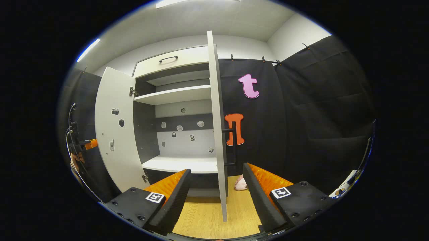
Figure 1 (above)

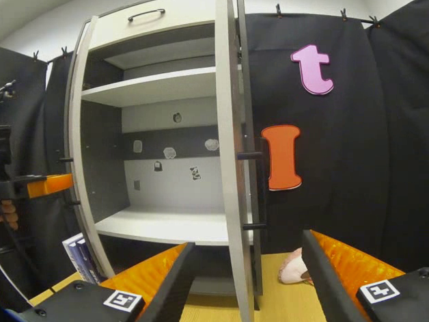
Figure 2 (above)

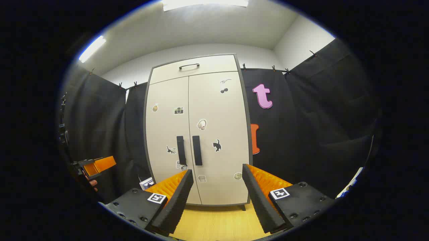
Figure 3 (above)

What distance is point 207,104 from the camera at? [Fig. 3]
Roughly 0.463 m
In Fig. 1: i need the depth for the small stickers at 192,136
Roughly 0.662 m
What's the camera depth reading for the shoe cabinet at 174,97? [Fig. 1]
Roughly 0.507 m
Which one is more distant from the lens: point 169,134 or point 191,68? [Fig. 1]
Point 169,134
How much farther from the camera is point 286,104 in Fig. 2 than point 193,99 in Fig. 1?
0.121 m
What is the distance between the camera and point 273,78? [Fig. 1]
Roughly 0.743 m
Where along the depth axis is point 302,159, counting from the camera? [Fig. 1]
Roughly 0.550 m
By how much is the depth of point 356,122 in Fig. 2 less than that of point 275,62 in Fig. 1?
0.103 m
